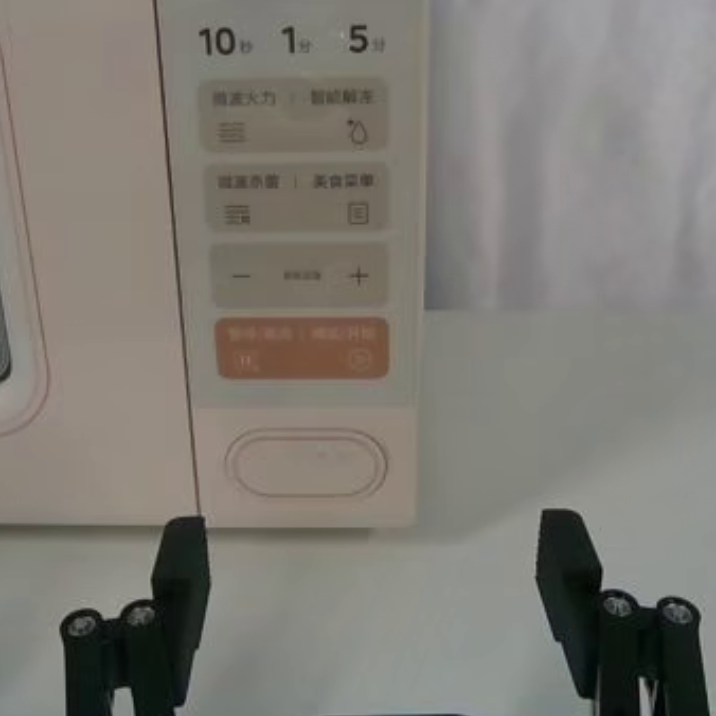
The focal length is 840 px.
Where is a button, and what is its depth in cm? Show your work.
Position in the image: (308, 467)
Edge pixels: (225, 463), (386, 463)
Size in the image = 386 - 225 = 161 px
Actual size ≈ 5.7 cm
Depth = focal length · actual size / size in the image = 840 · 5.7 / 161 = 29.7 cm
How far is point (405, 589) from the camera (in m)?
0.296
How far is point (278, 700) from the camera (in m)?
0.253
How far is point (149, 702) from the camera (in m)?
0.143
